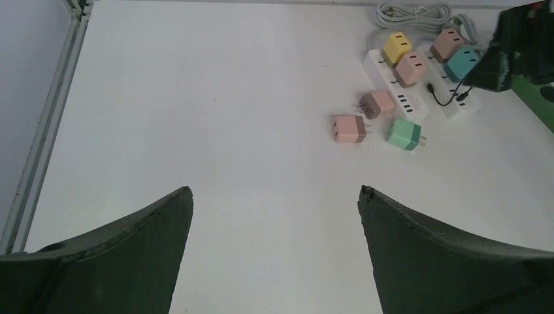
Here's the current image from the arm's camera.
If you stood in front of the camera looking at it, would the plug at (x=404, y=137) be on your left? yes
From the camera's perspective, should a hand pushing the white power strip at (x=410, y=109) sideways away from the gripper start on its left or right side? left
